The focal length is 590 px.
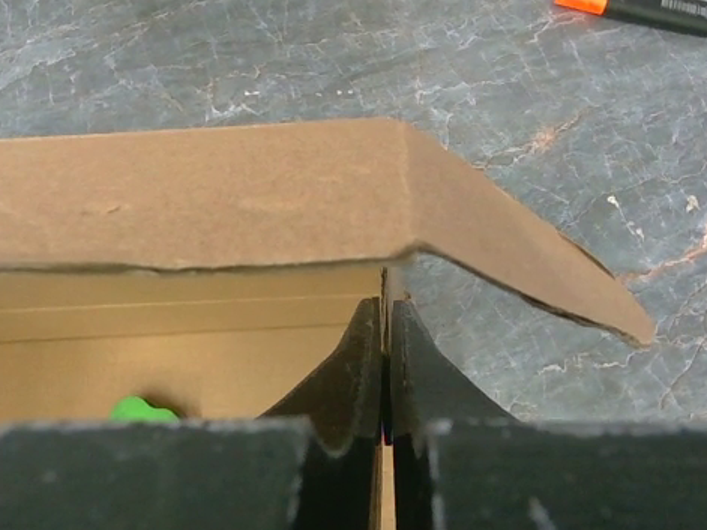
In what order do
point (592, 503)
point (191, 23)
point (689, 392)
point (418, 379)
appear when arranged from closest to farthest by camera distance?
1. point (592, 503)
2. point (418, 379)
3. point (689, 392)
4. point (191, 23)

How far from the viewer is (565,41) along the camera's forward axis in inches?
14.67

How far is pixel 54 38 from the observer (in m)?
0.410

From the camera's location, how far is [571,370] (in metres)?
0.321

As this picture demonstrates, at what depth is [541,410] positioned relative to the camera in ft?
1.043

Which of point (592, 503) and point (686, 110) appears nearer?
point (592, 503)

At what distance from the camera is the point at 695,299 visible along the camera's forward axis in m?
0.323

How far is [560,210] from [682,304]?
0.284 feet

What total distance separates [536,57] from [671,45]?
0.090 meters

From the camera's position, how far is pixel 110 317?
305 millimetres

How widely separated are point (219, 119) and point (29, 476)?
1.215 ft

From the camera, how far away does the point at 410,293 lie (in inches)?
13.44

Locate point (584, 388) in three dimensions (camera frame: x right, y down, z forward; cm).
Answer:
(12.8, 6.8, 31.8)

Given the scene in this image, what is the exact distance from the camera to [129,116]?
38.9 cm

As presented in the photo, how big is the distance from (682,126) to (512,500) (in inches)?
15.29

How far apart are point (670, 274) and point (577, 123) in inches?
4.24

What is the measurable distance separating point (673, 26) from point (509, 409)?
0.880 feet

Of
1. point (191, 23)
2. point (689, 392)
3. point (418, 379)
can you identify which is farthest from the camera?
point (191, 23)

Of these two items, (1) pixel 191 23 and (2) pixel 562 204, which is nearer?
(2) pixel 562 204

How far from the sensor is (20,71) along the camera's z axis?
406mm

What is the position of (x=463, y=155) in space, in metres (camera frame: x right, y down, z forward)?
(0.069, -0.068, 0.359)

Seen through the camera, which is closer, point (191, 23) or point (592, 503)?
point (592, 503)

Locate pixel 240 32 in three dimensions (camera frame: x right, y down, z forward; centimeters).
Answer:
(-7.7, -15.9, 39.8)
